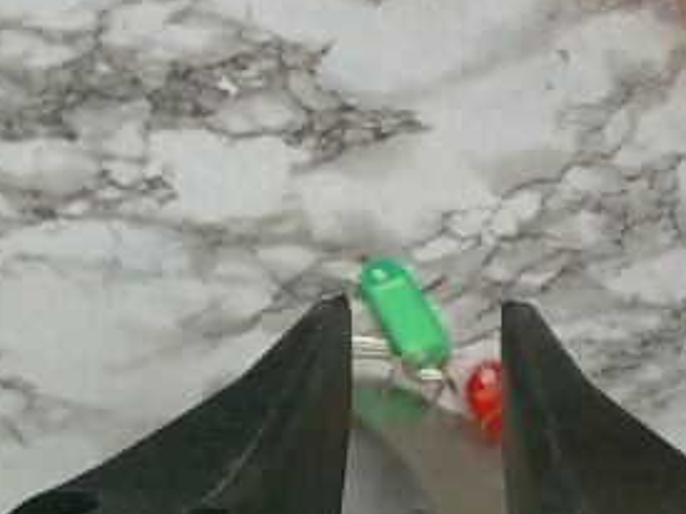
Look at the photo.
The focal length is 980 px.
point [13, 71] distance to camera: 37.5 cm.
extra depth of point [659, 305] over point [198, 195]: 6.6 cm.
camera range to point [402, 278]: 39.3 cm.
